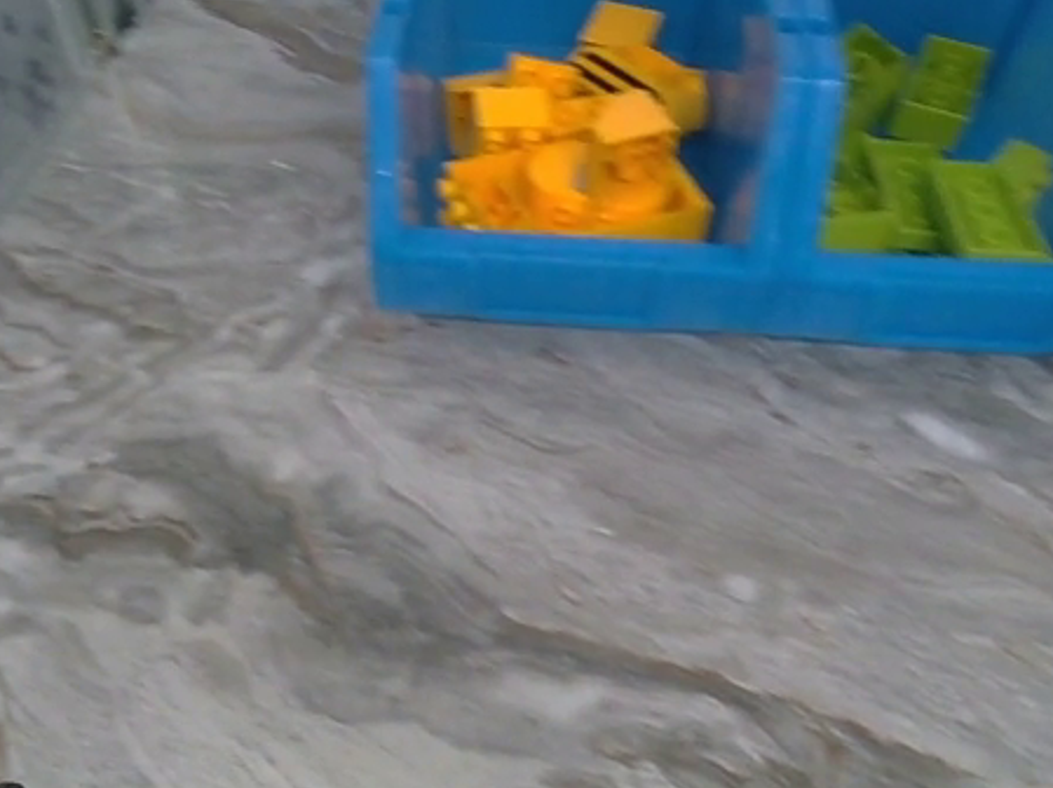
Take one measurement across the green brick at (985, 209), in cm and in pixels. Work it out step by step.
Actual span ~ 3.6 cm
Endpoints: (934, 209), (1028, 209)
Apparent span = 1028 - 934 = 94 px
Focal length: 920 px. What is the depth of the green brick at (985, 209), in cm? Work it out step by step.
Depth = focal length * actual span / apparent span = 920 * 3.6 / 94 = 35.2 cm
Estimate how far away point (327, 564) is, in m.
0.34
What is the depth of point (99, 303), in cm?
41.0
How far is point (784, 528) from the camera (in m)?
0.34
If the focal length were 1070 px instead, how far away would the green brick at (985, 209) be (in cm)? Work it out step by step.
Depth = focal length * actual span / apparent span = 1070 * 3.6 / 94 = 41.0 cm
